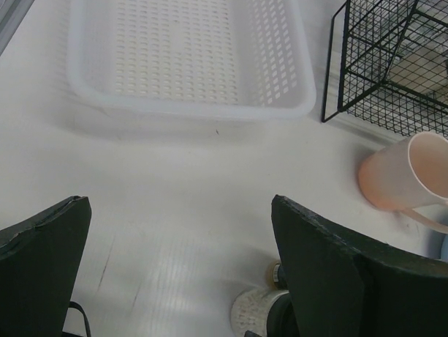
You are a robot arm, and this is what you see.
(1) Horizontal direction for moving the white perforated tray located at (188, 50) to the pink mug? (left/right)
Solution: right
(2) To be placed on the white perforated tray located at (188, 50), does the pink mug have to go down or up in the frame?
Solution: up
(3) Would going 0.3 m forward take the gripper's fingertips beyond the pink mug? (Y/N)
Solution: Y
